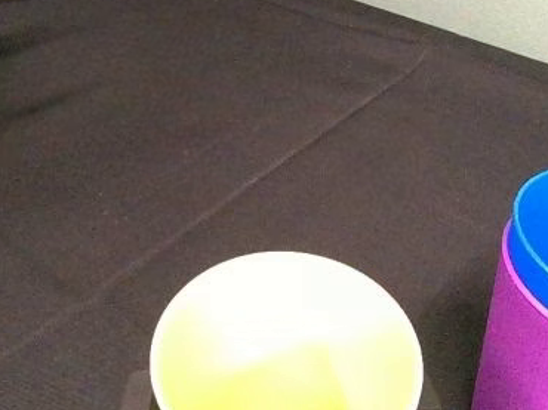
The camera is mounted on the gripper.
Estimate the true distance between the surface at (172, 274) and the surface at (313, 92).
0.176m
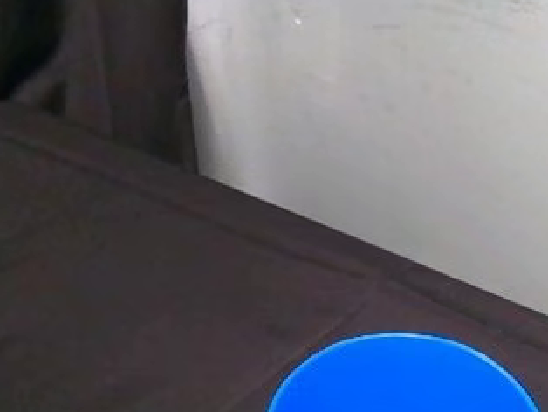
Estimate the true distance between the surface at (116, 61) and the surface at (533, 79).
0.485m
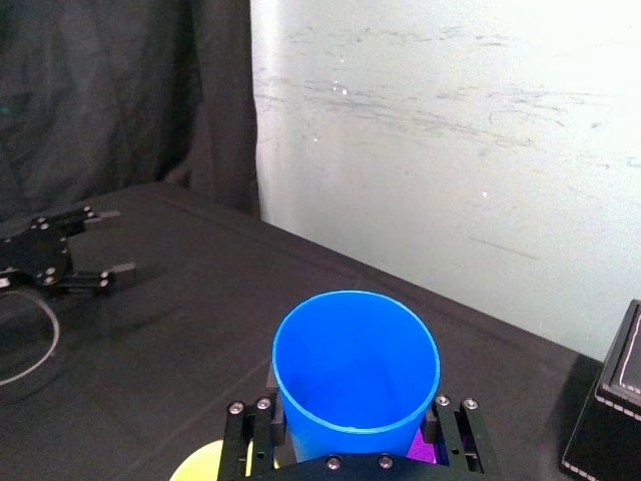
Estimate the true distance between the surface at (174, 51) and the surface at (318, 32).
0.288m
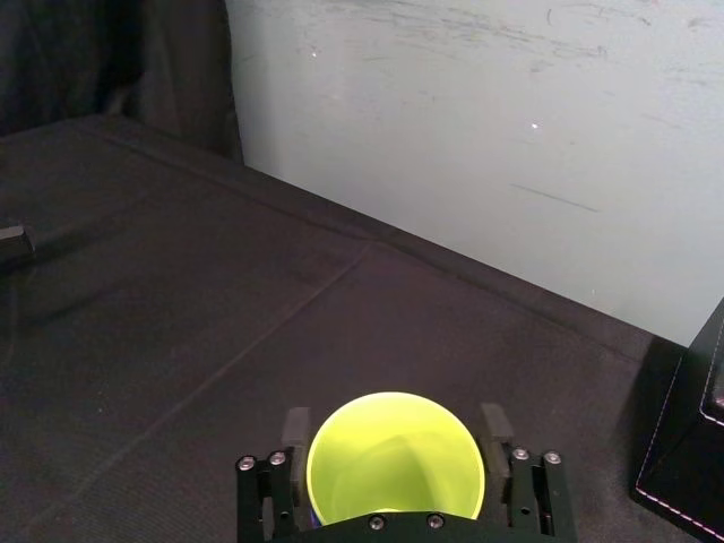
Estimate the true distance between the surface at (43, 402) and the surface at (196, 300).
0.128m
